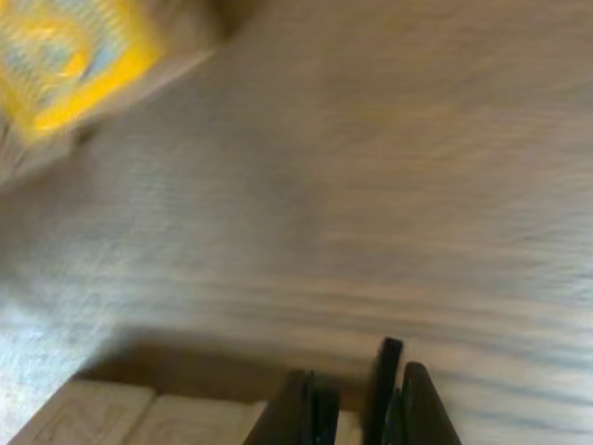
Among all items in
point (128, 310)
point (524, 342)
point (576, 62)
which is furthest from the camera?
point (128, 310)

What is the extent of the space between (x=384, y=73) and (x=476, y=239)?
4.5 cm

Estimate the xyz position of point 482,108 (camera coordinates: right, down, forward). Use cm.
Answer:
(4.0, -2.5, 10.6)

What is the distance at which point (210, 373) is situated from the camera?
0.148 metres

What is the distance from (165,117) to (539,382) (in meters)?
0.116

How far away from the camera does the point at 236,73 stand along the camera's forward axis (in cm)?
11.4

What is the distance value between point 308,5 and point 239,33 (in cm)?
1.7

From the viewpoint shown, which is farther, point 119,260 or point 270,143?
point 119,260

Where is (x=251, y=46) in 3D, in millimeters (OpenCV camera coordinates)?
(-10, -39, 111)

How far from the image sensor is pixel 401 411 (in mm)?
71

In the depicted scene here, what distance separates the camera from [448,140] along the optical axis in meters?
0.110

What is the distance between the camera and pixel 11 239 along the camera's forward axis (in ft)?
0.473

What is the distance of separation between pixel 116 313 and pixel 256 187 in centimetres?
5.9

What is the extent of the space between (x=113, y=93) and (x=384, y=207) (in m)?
0.064

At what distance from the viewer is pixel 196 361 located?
0.147m

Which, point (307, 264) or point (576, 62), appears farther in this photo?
point (307, 264)

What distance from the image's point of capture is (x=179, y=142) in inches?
4.84

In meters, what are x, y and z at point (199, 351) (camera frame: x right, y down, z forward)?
(-0.028, 0.037, 0.145)

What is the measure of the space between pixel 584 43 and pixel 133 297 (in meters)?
0.127

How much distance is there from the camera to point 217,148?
122 millimetres

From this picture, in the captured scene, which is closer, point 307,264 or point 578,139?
point 578,139

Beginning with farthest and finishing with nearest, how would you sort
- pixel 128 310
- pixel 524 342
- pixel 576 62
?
pixel 128 310
pixel 524 342
pixel 576 62

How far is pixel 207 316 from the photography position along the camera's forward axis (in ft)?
0.460
